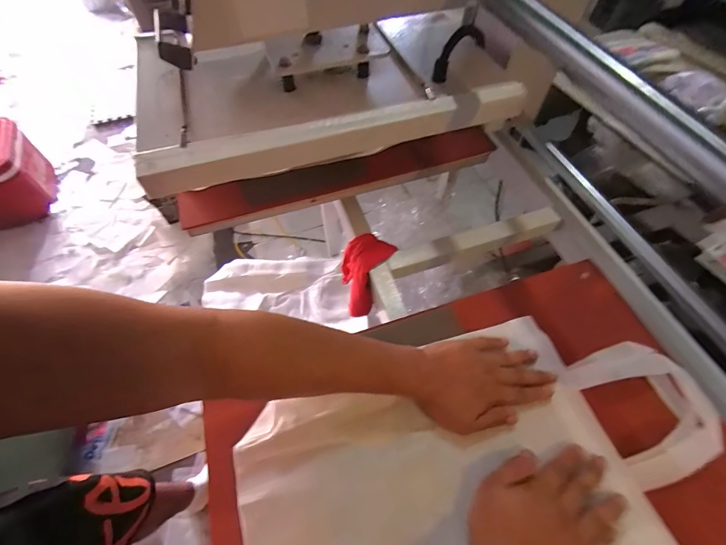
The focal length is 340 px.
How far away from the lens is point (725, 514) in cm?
34.2

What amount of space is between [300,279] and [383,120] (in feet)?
1.752

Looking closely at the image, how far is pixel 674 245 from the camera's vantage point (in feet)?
3.262

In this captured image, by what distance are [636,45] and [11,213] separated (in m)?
2.462

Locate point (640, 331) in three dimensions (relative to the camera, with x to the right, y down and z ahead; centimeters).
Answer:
(37.5, 8.0, 46.0)

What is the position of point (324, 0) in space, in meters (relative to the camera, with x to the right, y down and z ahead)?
(-0.054, -0.383, 0.480)

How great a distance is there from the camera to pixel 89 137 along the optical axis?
80.28 inches

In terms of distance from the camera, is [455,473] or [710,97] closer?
[455,473]

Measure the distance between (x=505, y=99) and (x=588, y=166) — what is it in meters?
1.020

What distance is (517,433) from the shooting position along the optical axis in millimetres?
396

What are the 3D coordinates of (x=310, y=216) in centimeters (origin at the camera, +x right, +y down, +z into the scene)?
(-25.0, -26.4, 161.5)

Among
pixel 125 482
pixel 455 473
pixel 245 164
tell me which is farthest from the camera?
pixel 125 482

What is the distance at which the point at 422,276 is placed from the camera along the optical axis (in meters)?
0.925

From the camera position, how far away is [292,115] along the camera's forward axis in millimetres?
585

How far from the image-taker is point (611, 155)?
1277 millimetres

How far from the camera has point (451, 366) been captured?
39.9 centimetres

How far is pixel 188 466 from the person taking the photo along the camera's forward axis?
3.908ft

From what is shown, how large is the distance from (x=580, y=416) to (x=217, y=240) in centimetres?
160.5

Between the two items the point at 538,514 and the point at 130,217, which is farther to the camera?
the point at 130,217

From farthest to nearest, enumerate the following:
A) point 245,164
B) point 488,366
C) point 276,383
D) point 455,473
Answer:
point 245,164
point 488,366
point 455,473
point 276,383

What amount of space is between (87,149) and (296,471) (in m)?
2.436

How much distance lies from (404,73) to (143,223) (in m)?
1.641
